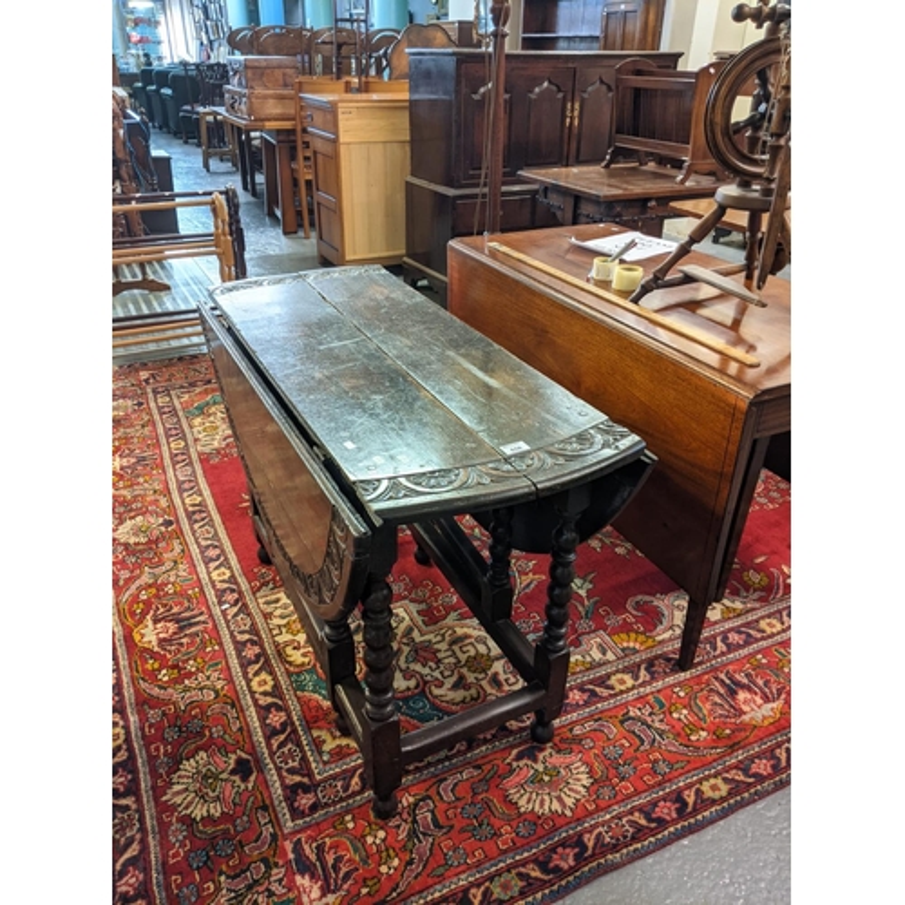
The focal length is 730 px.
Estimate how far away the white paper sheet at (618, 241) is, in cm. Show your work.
Opposite edges: (569, 241), (676, 246)
Actual span ≈ 33.4 cm
Span in the image = sqrt((676 - 569)^2 + (246 - 241)^2) = 107 px
Distance from the camera = focal length * actual span / span in the image = 730 * 33.4 / 107 = 227.9 cm
